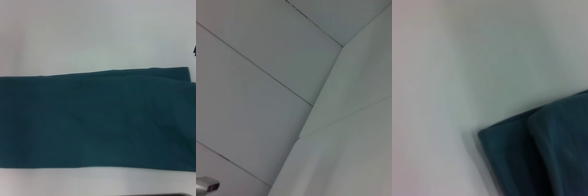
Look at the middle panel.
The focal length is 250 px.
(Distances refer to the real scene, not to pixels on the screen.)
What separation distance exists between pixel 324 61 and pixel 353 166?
753mm

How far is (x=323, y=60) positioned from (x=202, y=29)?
552 mm

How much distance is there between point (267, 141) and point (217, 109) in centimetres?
23.6

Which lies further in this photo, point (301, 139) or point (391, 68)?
point (301, 139)

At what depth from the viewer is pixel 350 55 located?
3.534ft

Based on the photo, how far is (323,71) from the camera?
119.1 centimetres

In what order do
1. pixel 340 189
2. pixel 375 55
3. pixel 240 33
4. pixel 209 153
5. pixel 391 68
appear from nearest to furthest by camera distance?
1. pixel 340 189
2. pixel 391 68
3. pixel 375 55
4. pixel 209 153
5. pixel 240 33

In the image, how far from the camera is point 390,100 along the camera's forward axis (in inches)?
21.89

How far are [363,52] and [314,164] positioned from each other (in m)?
0.479

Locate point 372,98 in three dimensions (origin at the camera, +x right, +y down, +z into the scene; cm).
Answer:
(20.6, 0.1, 64.5)

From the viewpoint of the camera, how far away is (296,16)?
1.196 m

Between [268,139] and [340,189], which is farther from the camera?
[268,139]

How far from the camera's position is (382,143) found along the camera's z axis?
485 mm

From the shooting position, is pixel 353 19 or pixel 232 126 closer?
pixel 232 126

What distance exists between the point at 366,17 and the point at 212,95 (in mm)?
736

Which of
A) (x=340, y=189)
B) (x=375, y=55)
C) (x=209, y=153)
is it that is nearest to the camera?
(x=340, y=189)

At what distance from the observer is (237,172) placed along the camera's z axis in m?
0.959

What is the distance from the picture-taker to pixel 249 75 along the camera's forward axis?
1056 millimetres

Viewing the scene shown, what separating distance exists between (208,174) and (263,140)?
0.234m

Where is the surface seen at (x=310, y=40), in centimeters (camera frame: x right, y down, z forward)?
(7.8, -27.8, 120.0)

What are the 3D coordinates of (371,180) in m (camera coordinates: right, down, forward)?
(0.140, 0.149, 0.446)

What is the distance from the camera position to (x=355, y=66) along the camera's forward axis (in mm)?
934

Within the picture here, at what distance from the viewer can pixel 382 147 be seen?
0.476 meters
